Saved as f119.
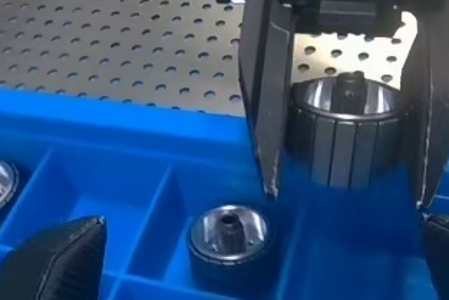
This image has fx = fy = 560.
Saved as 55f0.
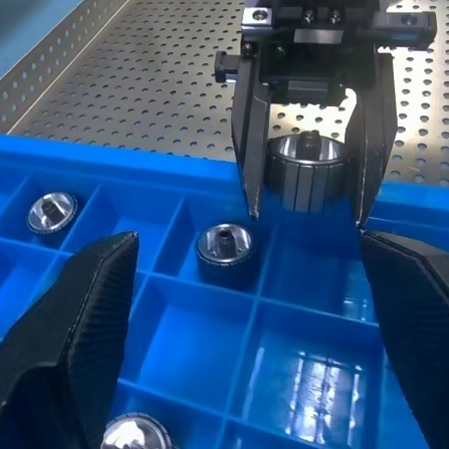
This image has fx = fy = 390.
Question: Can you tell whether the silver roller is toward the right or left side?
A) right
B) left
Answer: A) right

